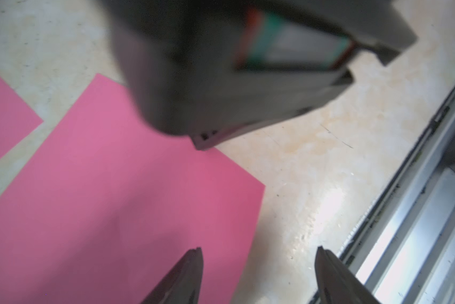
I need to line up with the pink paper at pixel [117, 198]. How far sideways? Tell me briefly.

Estimate: 10.3 cm left.

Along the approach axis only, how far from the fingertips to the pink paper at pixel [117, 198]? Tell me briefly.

The pink paper at pixel [117, 198]: 4.4 cm.

